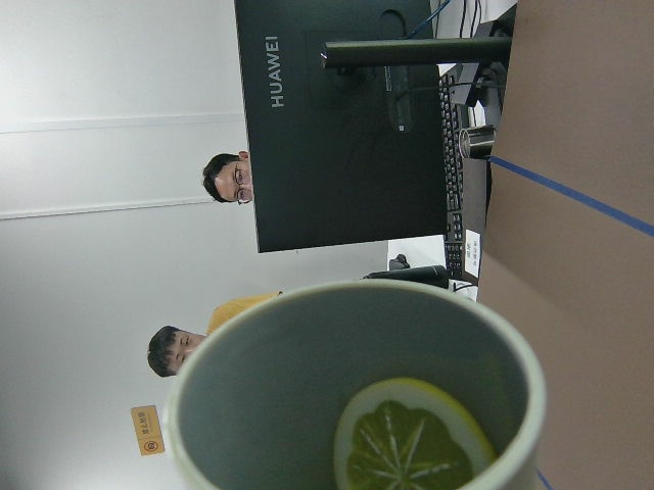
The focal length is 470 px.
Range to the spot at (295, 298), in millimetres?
148 millimetres.

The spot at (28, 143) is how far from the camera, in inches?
87.5 inches.

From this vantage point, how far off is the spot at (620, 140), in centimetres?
46.6 centimetres.

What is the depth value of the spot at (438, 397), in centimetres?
14.5 centimetres.

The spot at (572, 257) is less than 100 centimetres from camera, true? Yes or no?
Yes.

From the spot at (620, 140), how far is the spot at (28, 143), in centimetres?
247.6 centimetres.

